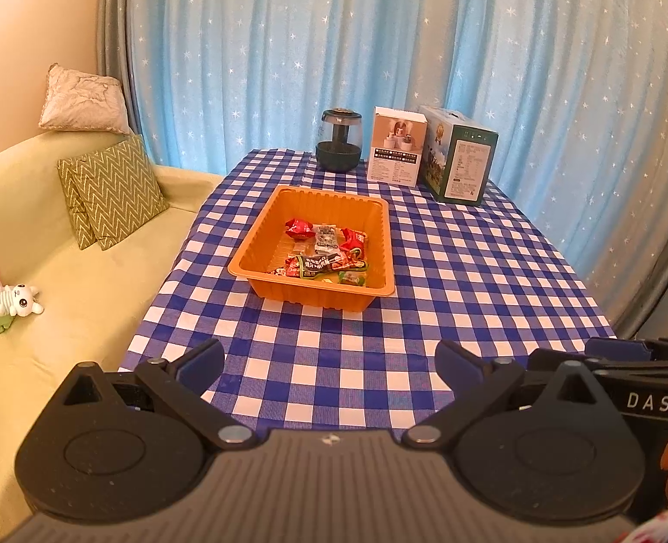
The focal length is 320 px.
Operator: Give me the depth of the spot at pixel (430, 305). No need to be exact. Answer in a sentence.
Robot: Relative to the camera, the spot at pixel (430, 305) sits at a depth of 477 mm.
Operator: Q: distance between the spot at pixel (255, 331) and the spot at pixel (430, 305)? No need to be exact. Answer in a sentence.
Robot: A straight line from the spot at pixel (255, 331) to the spot at pixel (430, 305) would be 259 mm long.
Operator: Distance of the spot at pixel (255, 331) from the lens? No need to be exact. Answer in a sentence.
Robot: The range from the camera to the spot at pixel (255, 331) is 405 mm.
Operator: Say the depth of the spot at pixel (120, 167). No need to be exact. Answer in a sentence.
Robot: From where the picture was taken, the spot at pixel (120, 167) is about 1025 mm away.
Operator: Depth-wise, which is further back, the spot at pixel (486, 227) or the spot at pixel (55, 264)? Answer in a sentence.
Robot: Between the spot at pixel (486, 227) and the spot at pixel (55, 264), the object deeper in the scene is the spot at pixel (55, 264).
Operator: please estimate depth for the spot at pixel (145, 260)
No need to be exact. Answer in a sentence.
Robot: The camera sees the spot at pixel (145, 260) at a depth of 992 mm.
